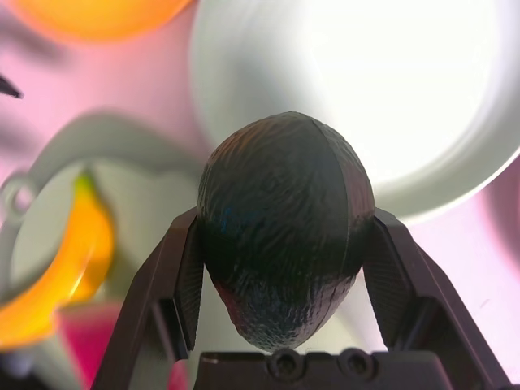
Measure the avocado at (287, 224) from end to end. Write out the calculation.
Actual size ≈ 7.5 cm
Edge pixels: (241, 129), (332, 315)
Apparent size = √((332 - 241)² + (315 - 129)²) = 207 px
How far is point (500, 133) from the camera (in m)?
0.165
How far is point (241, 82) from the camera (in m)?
0.212
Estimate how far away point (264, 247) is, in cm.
9.8
